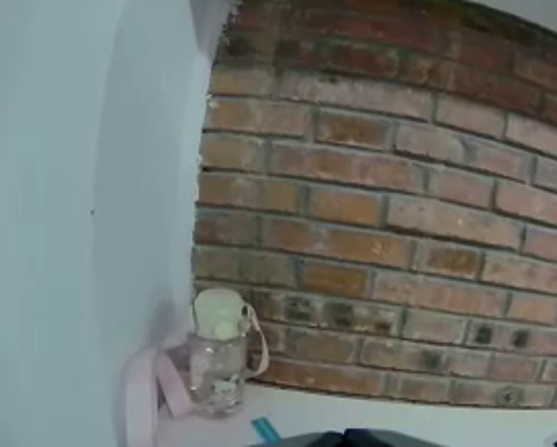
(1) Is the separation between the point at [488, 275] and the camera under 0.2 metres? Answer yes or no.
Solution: No.
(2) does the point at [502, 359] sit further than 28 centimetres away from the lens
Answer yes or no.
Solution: Yes.
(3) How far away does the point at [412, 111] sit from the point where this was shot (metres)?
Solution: Around 0.448 metres.
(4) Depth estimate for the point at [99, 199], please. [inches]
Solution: Around 13.2 inches.
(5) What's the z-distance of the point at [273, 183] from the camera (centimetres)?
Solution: Around 49.0 centimetres.
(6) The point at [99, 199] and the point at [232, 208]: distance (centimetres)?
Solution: Around 21.0 centimetres.
